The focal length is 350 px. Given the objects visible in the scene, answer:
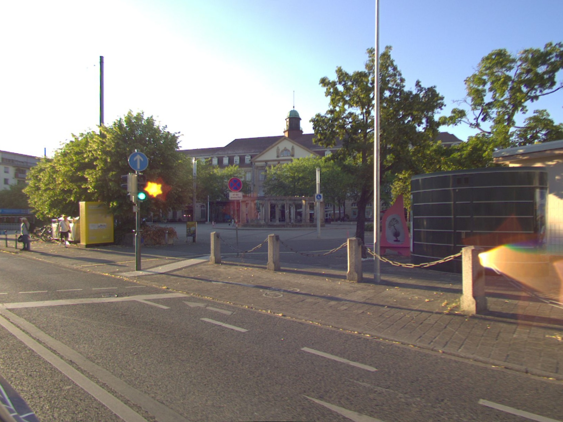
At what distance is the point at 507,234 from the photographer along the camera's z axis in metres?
8.72

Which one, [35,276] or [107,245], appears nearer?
[35,276]

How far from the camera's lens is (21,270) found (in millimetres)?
11553

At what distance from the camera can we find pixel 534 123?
20.1 meters

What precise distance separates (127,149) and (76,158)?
18.9 ft

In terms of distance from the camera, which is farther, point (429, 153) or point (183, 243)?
point (183, 243)

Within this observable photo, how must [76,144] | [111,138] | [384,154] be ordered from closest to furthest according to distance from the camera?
[384,154] < [111,138] < [76,144]

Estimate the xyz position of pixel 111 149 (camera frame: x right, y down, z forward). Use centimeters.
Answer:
(-879, -305, 1793)

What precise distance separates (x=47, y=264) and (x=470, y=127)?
75.0 ft

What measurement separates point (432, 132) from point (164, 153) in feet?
44.2

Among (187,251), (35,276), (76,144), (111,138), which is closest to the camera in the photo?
(35,276)

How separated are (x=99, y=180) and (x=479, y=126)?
2132cm

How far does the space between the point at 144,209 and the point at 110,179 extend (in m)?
2.36

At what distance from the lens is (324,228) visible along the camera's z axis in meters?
43.0

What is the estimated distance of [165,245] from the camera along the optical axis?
769 inches

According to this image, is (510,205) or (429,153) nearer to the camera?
(510,205)

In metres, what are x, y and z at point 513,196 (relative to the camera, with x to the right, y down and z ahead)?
(5.69, -0.35, 8.68)

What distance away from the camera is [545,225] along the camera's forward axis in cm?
873

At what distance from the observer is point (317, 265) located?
1157 cm

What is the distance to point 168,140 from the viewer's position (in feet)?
68.8

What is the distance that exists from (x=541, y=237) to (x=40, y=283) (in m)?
12.3

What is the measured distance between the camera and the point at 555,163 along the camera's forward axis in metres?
12.4

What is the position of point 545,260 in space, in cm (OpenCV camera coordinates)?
(645, 118, 867)
